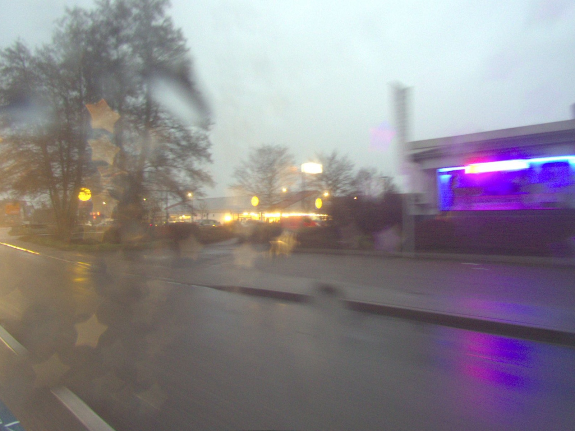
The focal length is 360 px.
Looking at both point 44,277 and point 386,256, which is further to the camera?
point 386,256

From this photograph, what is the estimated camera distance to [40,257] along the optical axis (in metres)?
16.2

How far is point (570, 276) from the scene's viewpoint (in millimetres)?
9116

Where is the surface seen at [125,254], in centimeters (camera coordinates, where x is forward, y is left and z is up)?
(1633, 755, -179)

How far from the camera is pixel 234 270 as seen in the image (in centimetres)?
1097

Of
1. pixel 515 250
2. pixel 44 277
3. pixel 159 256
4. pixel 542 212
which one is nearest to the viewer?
pixel 44 277

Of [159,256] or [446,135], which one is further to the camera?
[159,256]

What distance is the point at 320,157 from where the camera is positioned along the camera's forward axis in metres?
34.8

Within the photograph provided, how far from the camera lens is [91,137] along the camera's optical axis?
69.0 ft

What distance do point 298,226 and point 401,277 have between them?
1018 inches

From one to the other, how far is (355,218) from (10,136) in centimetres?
2609

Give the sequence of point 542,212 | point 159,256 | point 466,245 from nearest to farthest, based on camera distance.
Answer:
1. point 466,245
2. point 542,212
3. point 159,256

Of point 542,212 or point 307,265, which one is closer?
point 307,265

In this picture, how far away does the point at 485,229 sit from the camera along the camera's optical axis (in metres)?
12.1

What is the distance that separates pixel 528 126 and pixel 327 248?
838 cm

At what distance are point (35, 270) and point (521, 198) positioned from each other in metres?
17.0

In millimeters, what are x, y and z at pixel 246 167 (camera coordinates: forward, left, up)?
(29291, 3390, 3806)

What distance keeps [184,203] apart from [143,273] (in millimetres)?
10104

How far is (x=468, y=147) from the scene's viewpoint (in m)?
13.4

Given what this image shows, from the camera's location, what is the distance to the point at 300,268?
450 inches

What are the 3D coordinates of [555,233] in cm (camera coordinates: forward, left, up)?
(1086, -775, -52)

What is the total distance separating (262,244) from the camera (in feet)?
79.4

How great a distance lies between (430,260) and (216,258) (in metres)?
8.21
